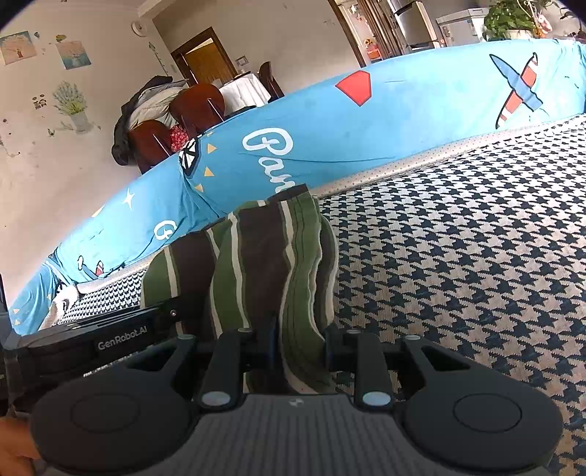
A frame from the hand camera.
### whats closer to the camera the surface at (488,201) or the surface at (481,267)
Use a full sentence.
In this photo, of the surface at (488,201) and the surface at (481,267), the one closer to the camera is the surface at (481,267).

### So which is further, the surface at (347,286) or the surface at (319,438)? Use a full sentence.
Checking the surface at (347,286) against the surface at (319,438), the farther from the camera turns out to be the surface at (347,286).

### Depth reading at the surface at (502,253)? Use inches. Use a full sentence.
The distance from the camera to the surface at (502,253) is 8.2 in.

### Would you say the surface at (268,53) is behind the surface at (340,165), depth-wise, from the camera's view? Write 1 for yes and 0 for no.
1

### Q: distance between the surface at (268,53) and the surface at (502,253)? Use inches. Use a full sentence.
The distance separating the surface at (268,53) and the surface at (502,253) is roughly 170.2 in.

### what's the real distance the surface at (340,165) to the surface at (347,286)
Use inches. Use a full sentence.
A string stretched from the surface at (340,165) to the surface at (347,286) would measure 9.5 in.

